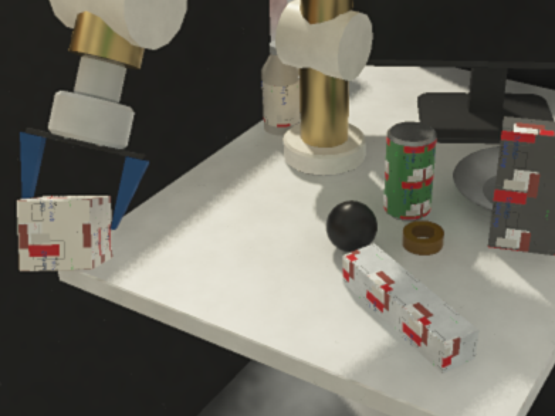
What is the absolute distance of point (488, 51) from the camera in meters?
1.399

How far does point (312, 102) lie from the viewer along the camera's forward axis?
1.293 metres

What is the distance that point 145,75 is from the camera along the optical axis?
157.0 cm

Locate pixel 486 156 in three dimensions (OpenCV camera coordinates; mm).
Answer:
(311, -77, 1324)

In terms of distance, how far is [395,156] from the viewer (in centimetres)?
117.0

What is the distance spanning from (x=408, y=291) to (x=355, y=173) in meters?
0.347

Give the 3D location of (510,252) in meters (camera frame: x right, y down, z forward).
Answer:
(0.303, 0.057, 1.148)

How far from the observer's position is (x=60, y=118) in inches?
36.16

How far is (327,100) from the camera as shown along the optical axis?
4.217 feet

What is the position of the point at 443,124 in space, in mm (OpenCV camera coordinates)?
(268, -135, 1435)

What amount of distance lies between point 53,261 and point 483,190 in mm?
640

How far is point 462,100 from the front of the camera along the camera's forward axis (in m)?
1.509

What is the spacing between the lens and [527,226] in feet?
3.690

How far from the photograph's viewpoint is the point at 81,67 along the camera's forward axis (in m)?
0.934

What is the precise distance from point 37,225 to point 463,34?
773 millimetres
